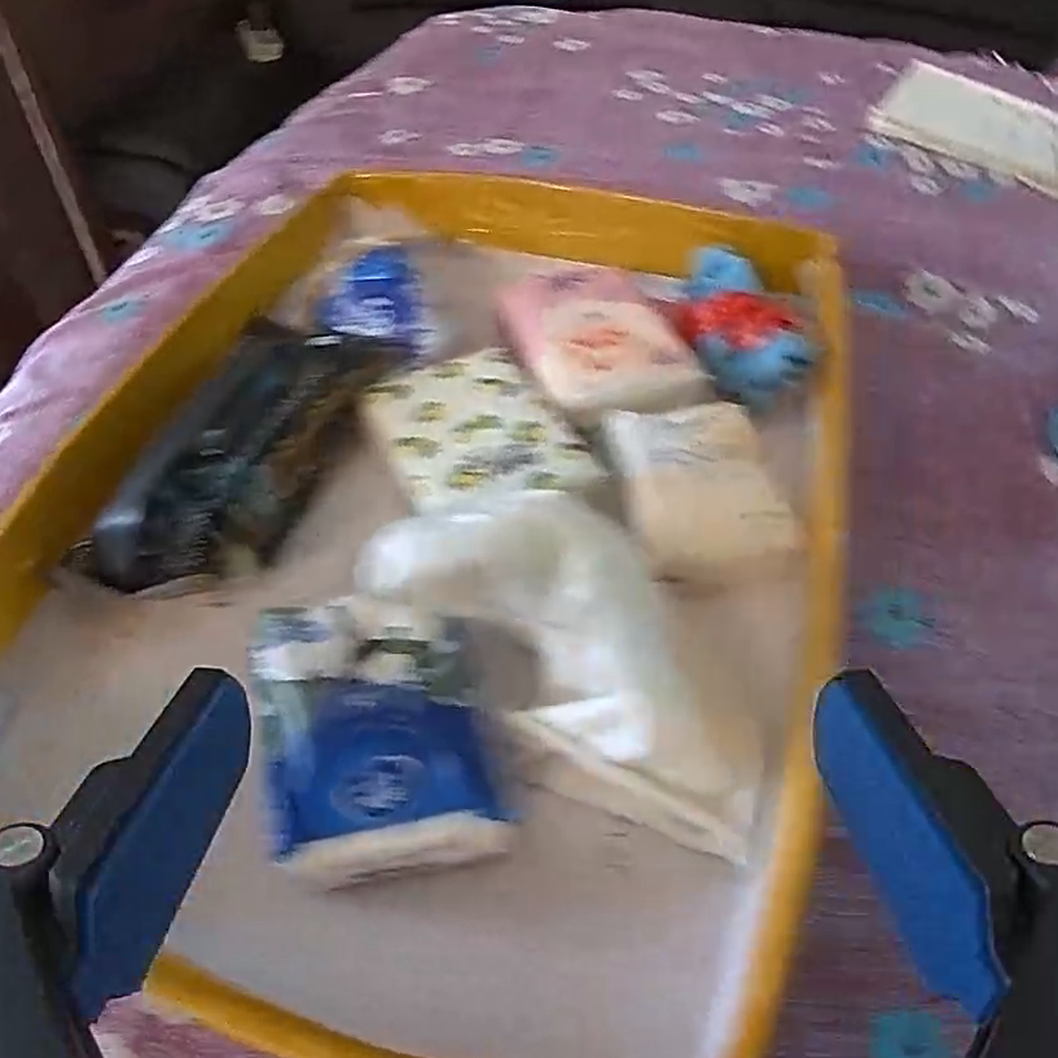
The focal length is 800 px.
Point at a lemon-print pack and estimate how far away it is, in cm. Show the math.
Position in the image: (484, 429)
Edges: (368, 439), (568, 421)
Size in the image = √((568 - 368)² + (439 - 421)²) = 201 px
Physical size ≈ 6.5 cm
Distance = focal length · physical size / size in the image = 800 · 6.5 / 201 = 25.9 cm
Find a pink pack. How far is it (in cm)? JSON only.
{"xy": [601, 341], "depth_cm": 27.8}
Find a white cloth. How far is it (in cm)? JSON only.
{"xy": [601, 623], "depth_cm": 18.0}
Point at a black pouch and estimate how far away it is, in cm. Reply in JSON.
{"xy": [238, 442], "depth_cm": 24.1}
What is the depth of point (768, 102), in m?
0.520
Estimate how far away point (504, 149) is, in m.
0.462
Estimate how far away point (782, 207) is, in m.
0.386
